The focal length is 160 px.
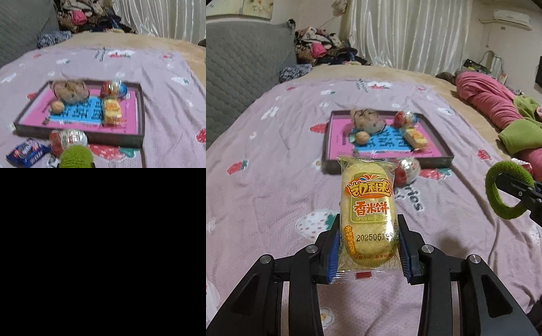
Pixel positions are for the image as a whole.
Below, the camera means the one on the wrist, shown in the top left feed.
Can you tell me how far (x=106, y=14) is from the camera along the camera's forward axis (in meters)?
2.117

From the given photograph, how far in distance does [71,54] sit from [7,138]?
0.636 m

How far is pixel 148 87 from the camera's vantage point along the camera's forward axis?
0.521m

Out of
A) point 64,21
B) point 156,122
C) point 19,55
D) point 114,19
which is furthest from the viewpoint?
point 114,19

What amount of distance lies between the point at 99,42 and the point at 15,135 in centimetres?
100.9

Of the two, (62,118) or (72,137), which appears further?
(62,118)

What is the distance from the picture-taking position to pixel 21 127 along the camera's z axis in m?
0.337

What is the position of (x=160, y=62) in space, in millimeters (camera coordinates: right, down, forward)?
(283, -115, 751)

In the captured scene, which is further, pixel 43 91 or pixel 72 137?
pixel 43 91

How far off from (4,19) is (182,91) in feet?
3.793

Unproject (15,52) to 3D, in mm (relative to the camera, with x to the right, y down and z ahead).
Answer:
(-612, -259, 1031)

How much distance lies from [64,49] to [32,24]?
0.538 metres

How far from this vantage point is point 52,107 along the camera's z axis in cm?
40.6

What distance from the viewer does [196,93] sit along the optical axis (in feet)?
1.656

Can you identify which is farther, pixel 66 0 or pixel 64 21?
pixel 66 0

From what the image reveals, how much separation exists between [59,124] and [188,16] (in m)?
2.823

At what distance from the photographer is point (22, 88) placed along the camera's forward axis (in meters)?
0.558

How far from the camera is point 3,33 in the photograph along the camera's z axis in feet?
3.047

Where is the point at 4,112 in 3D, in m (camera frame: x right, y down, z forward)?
(-0.301, 0.075, 0.421)

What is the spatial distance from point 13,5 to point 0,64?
559mm

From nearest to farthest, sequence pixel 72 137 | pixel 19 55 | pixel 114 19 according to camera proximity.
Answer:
pixel 72 137
pixel 19 55
pixel 114 19

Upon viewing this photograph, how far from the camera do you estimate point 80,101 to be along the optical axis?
45.5 cm

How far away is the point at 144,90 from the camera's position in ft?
1.657
